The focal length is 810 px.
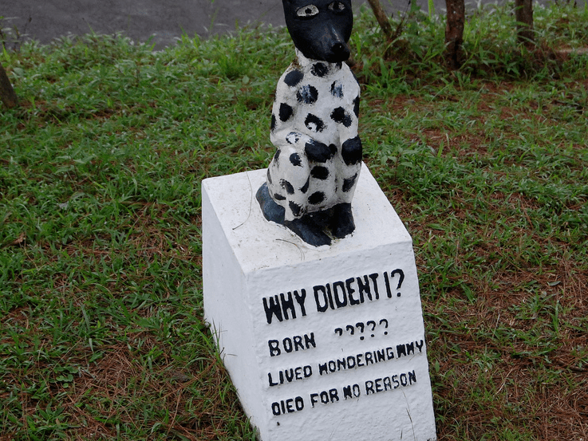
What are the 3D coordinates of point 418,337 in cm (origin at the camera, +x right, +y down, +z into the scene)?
(48, 45, 309)

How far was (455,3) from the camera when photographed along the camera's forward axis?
5455mm

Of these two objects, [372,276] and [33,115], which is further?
[33,115]

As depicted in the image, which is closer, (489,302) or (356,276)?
(356,276)

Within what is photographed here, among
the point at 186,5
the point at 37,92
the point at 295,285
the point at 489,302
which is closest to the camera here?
the point at 295,285

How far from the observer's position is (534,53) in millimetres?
5698

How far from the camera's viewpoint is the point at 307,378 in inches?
119

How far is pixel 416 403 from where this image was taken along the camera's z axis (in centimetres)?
314

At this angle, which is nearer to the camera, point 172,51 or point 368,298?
point 368,298

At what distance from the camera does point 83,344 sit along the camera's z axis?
12.1ft

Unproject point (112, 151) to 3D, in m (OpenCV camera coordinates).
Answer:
(-1.06, -0.41, 4.87)

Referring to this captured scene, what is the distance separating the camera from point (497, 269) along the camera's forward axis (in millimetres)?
4037

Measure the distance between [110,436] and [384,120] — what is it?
2735 mm

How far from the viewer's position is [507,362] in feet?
11.6

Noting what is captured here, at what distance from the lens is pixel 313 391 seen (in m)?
3.04

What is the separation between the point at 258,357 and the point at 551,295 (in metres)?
1.65

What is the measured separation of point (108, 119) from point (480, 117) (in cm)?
240

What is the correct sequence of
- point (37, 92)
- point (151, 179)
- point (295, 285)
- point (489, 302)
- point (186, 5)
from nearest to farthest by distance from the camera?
point (295, 285), point (489, 302), point (151, 179), point (37, 92), point (186, 5)

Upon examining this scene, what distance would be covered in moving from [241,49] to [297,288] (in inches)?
135

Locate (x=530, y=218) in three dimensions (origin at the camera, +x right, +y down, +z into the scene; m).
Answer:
(1.27, -0.01, 4.33)

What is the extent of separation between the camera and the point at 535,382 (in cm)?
343

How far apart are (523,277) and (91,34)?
3.96 meters

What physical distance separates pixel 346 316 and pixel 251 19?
14.3 ft
